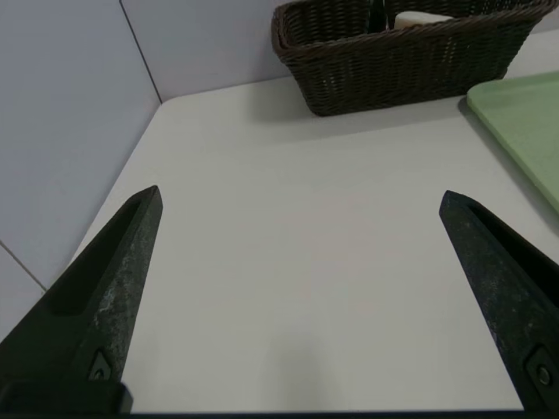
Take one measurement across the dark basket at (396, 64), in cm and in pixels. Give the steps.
Physical span: about 25.6 cm
Edges: (279, 58), (513, 58)
Span in the image = 513 - 279 = 234 px
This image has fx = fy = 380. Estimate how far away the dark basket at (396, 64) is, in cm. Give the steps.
Depth = focal length * physical span / span in the image = 380 * 25.6 / 234 = 41.6 cm
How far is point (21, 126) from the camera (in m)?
0.334
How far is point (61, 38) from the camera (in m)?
0.400
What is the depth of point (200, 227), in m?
0.364
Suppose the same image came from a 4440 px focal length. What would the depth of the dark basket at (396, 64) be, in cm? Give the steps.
Depth = focal length * physical span / span in the image = 4440 * 25.6 / 234 = 485.7 cm
